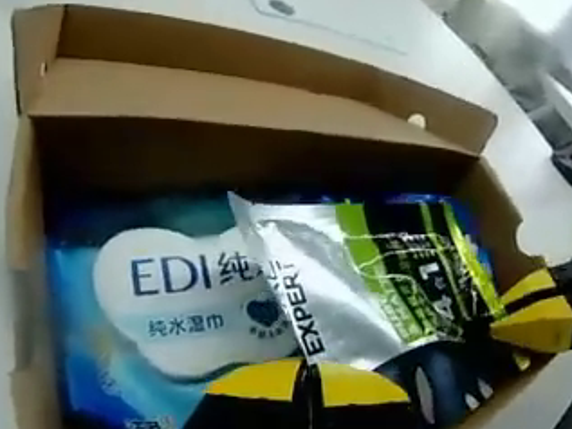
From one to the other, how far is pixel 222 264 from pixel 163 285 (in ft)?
0.101

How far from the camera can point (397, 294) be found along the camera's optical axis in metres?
0.157

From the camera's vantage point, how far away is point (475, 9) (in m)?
3.748

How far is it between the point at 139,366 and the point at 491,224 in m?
0.246

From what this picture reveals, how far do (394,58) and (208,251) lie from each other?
496 millimetres

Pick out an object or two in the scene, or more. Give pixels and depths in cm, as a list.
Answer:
- blue wipes pack (168, 291): 16.1 cm

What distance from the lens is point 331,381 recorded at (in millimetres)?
94

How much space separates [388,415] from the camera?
77mm

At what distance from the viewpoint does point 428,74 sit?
1.905 ft

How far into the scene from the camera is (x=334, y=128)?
0.200 meters

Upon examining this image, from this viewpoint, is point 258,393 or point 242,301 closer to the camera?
point 258,393

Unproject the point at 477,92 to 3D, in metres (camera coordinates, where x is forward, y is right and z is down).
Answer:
(0.670, 0.386, -0.242)

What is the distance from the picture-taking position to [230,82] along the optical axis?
10.47 inches

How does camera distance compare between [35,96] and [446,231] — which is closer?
[35,96]

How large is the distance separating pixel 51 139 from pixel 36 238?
0.125ft

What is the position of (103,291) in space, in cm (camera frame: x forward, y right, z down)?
(14.8, -7.8, 3.4)

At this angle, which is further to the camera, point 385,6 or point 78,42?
point 385,6

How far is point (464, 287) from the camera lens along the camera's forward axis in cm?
18.3
